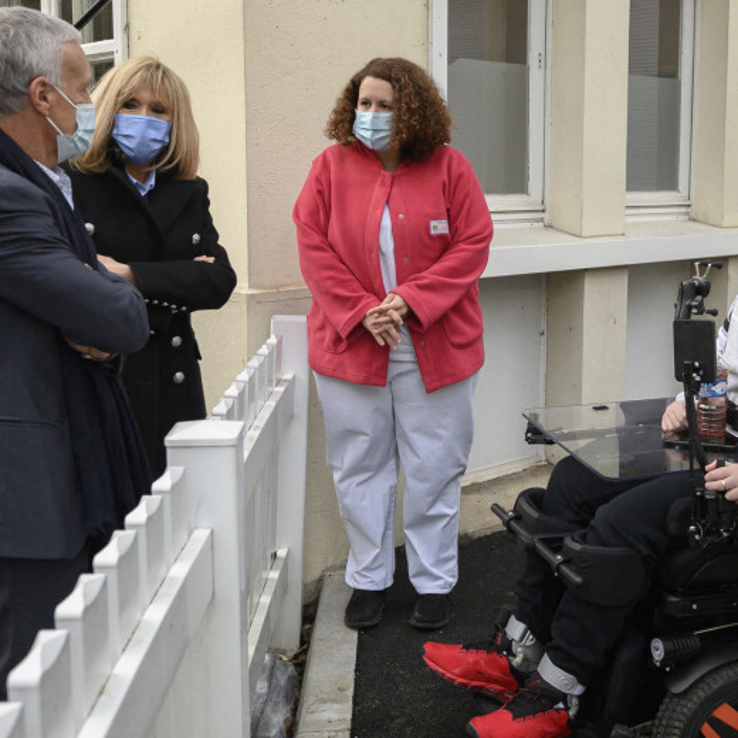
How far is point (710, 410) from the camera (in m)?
2.836
